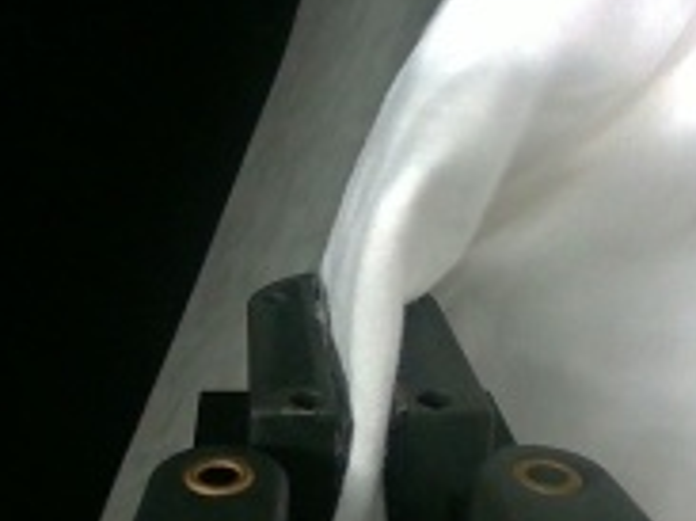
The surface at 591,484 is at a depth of 74 mm.
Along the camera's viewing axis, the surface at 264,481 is 72 mm out.
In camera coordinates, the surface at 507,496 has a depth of 72 mm.
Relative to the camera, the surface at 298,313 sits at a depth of 103 mm.
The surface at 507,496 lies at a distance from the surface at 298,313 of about 39 mm.
